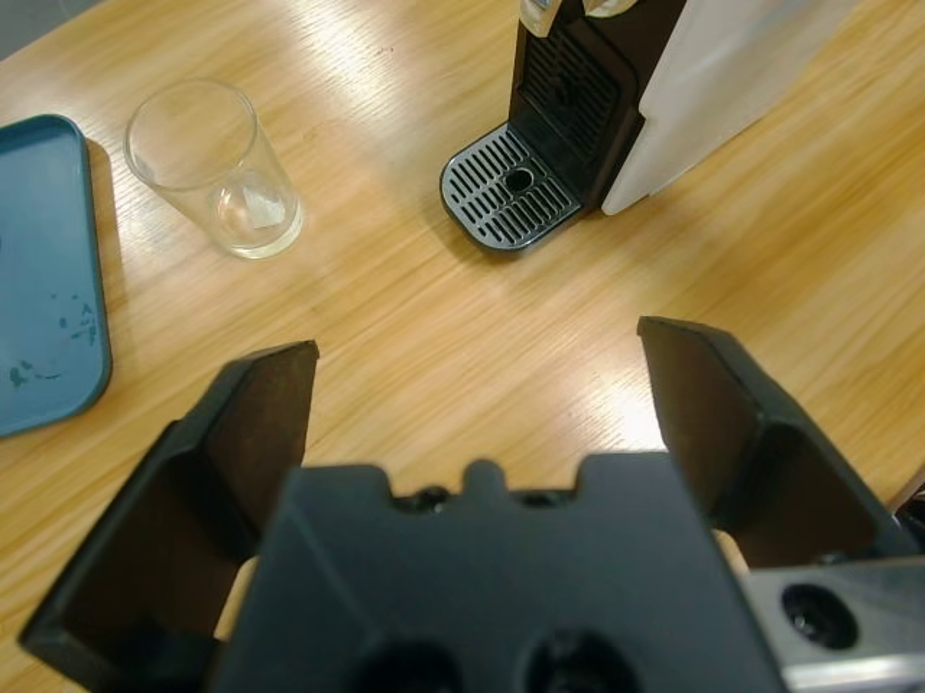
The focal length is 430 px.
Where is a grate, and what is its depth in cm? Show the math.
Position in the image: (502, 194)
Edges: (464, 150), (541, 237)
Size in the image = √((541 - 464)² + (237 - 150)²) = 116 px
True size ≈ 8.2 cm
Depth = focal length · true size / size in the image = 430 · 8.2 / 116 = 30.4 cm
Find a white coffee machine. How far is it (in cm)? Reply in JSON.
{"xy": [630, 87], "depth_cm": 19.8}
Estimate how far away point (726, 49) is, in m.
0.195
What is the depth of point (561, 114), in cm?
25.0
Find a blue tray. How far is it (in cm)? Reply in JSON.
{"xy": [55, 360], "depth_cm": 28.1}
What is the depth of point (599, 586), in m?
0.042
